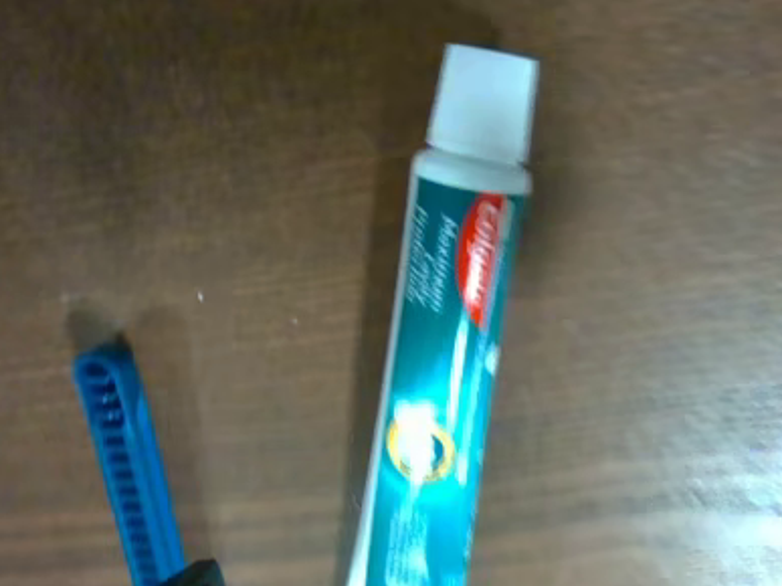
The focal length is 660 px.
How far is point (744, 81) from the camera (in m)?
0.129
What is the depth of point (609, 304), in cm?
14.6
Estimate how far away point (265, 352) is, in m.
0.153
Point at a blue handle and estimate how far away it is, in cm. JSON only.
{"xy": [108, 378], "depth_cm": 14.7}
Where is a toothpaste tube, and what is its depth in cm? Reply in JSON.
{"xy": [471, 178], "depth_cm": 11.6}
